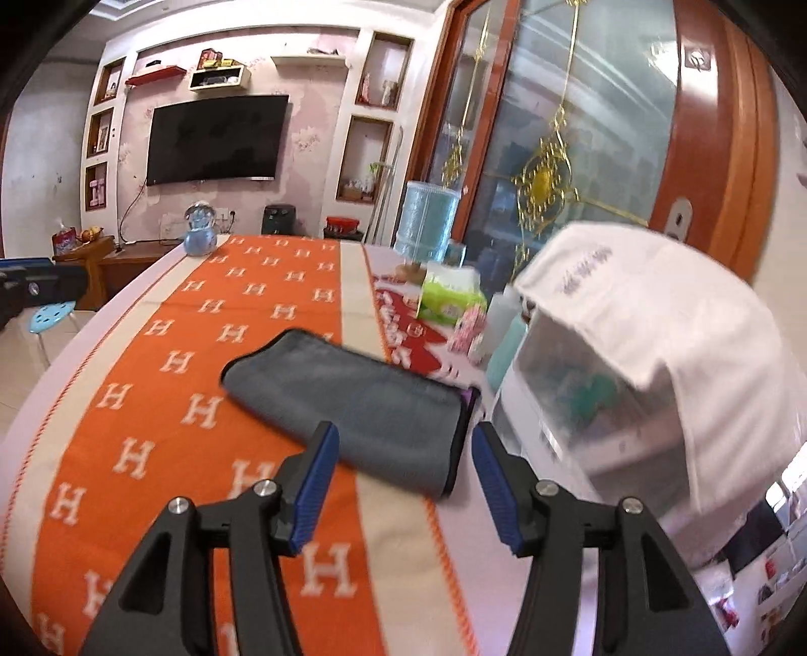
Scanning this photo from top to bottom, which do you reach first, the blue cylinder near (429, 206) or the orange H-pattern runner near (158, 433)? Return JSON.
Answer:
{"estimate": "the blue cylinder"}
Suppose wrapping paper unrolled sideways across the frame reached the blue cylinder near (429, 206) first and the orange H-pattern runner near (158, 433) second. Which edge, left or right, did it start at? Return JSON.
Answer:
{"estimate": "right"}
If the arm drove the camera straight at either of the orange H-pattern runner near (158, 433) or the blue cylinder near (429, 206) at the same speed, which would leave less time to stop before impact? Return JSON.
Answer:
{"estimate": "the orange H-pattern runner"}
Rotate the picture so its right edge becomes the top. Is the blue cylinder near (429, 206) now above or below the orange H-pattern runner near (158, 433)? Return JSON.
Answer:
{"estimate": "above"}
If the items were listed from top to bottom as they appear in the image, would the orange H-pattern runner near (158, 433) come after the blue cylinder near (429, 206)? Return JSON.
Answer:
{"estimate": "yes"}
